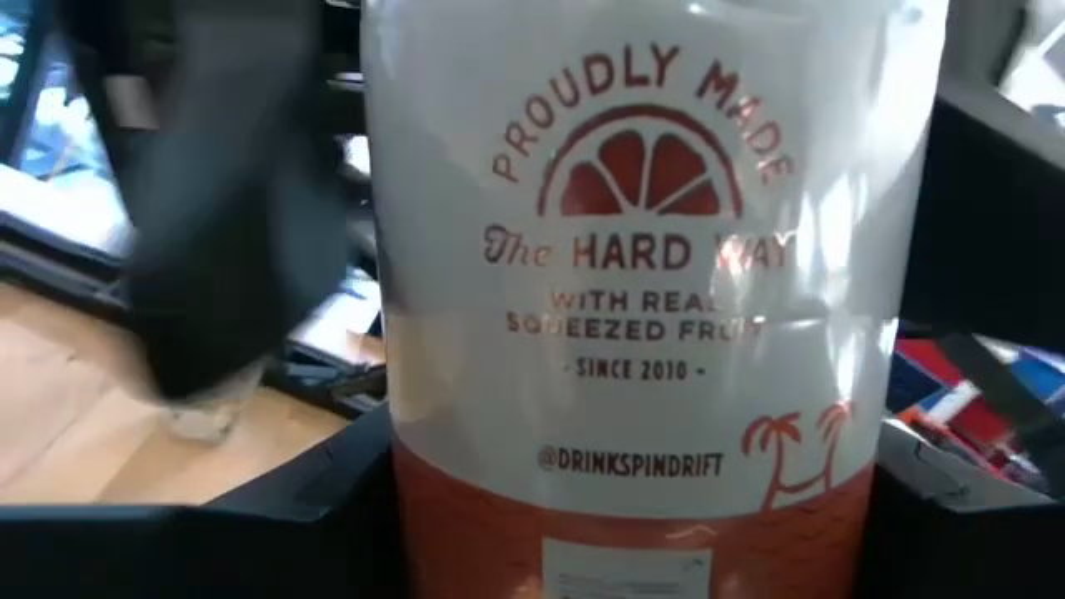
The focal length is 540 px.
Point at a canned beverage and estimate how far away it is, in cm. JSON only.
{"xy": [649, 157], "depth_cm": 4.8}
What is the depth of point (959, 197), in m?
0.061
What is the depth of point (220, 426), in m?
0.473
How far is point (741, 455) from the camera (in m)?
0.055
